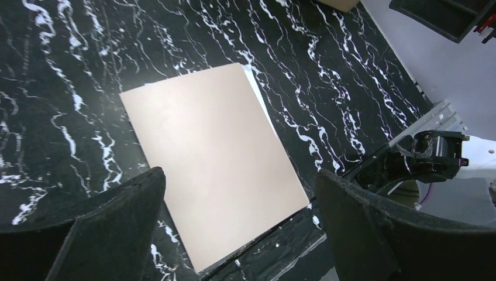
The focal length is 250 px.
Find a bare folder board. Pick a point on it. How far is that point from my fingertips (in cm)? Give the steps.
Where the fingertips would meet: at (239, 173), depth: about 14.9 cm
Bare folder board: at (207, 137), depth: about 45.2 cm
Ahead = object depth - fingertip depth = 45.2 - 14.9 = 30.3 cm
Right of the fingertips: about -6.2 cm
Down from the fingertips: about -2.7 cm
Distance = sqrt(ahead^2 + right^2 + down^2) = sqrt(30.3^2 + (-6.2)^2 + (-2.7)^2) = 31.0 cm
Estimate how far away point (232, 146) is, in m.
0.462
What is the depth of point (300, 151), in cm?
50.4
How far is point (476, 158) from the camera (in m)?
0.409
